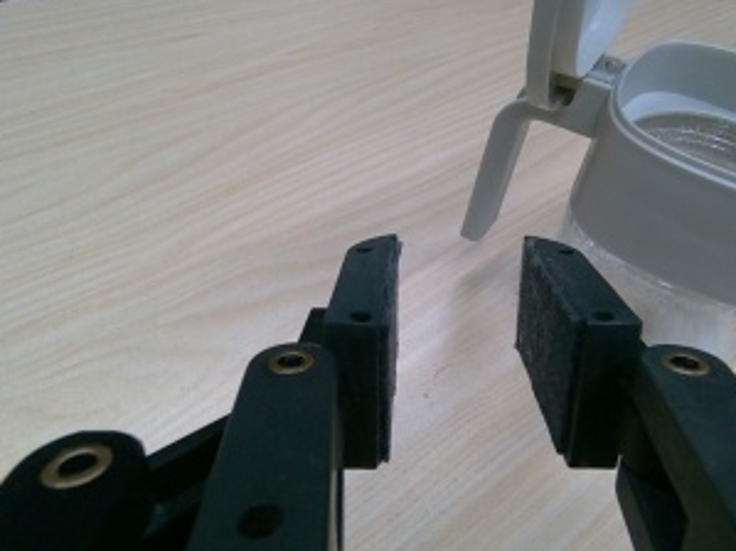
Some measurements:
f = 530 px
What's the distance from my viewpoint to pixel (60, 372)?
roughly 20.1 cm
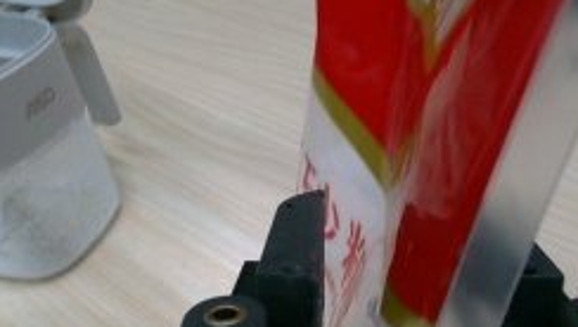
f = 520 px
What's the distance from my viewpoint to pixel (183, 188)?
roughly 30.6 cm
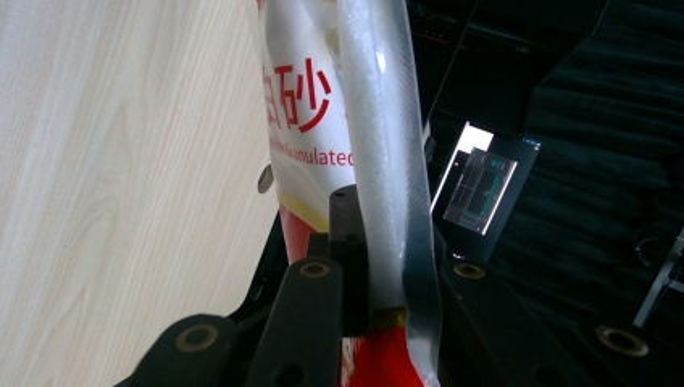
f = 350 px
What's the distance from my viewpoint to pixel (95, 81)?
roughly 23.4 cm
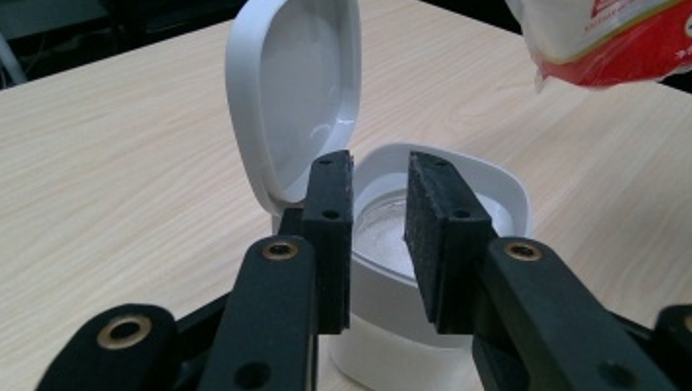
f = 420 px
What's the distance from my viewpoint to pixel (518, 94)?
roughly 42.5 cm
